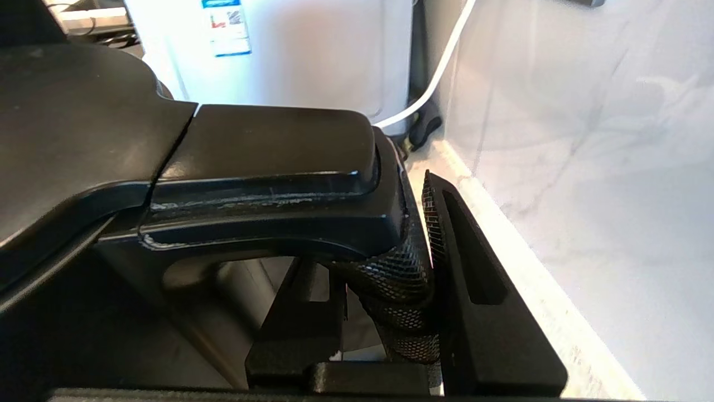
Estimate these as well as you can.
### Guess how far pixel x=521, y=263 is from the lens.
378 millimeters

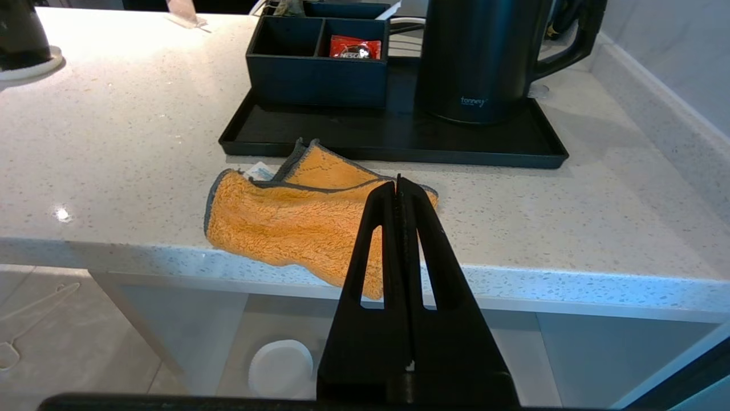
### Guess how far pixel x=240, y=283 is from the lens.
312 millimeters

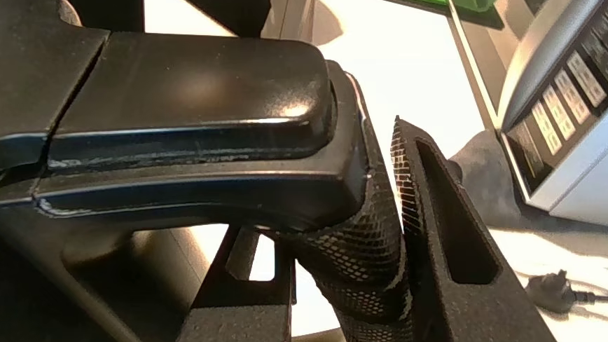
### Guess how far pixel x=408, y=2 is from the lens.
764 millimeters

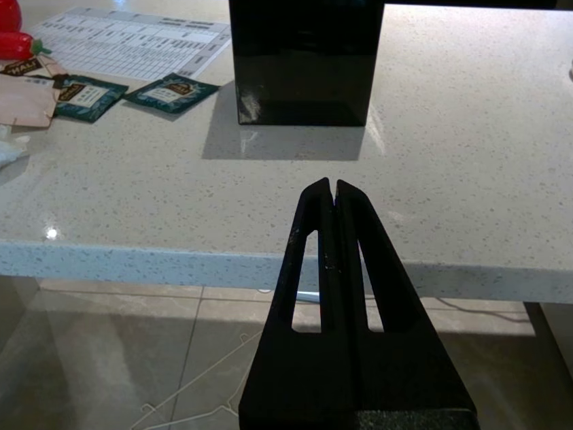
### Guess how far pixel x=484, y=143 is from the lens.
447 millimeters

